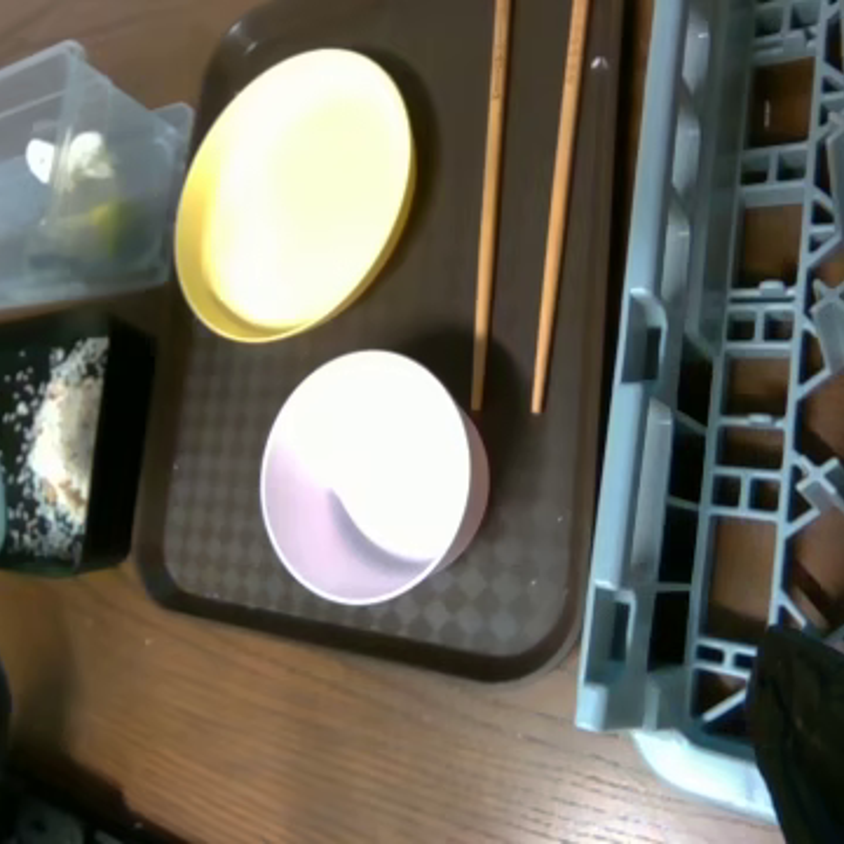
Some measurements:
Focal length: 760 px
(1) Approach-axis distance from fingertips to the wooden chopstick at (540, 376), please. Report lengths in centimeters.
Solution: 26.5
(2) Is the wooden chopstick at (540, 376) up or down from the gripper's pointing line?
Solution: down
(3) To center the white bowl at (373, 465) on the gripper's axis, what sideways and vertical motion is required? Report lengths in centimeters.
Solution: right: 0.3 / down: 11.6
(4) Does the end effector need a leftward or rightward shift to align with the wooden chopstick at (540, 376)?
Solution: right
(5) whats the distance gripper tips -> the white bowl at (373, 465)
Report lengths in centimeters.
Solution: 30.3
